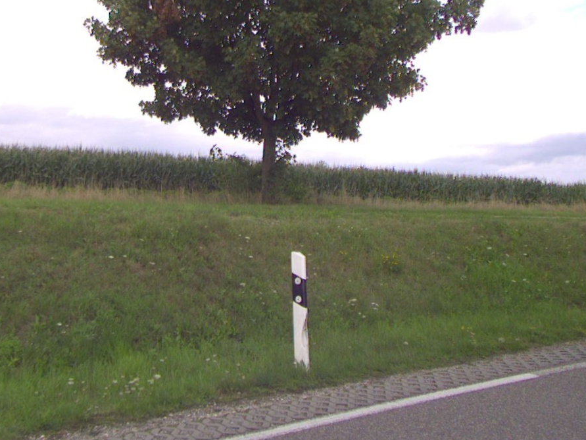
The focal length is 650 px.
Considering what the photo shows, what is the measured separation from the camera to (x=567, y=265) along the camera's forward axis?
1166 cm

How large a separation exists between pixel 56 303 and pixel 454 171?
3070 cm

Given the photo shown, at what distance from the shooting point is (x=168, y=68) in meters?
15.5

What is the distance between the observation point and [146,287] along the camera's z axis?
25.0ft

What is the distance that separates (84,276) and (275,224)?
3385 mm

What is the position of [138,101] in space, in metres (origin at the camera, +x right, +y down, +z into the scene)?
(-4.64, -3.40, 19.06)

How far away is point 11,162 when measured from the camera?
23.7 m

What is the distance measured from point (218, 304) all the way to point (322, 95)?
8.84m

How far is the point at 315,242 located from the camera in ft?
32.1

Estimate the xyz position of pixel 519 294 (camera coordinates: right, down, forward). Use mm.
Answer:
(3185, 1026, 9995)

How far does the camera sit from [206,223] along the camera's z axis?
9.00 meters

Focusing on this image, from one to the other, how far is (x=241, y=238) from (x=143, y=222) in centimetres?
142

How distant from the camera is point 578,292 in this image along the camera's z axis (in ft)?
35.7

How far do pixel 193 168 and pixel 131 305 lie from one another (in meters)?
20.9

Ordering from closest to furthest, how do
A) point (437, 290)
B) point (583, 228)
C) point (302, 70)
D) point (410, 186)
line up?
point (437, 290)
point (583, 228)
point (302, 70)
point (410, 186)

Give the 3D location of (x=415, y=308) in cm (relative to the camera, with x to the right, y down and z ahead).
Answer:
(157, 111, 896)

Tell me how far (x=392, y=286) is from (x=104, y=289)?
4.18m

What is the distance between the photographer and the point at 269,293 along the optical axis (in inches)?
326

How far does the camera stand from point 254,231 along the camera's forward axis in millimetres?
9480

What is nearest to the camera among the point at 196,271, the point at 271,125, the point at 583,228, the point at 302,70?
the point at 196,271

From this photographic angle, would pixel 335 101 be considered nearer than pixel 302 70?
No

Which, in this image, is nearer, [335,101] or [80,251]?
[80,251]

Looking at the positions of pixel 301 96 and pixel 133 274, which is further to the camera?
pixel 301 96
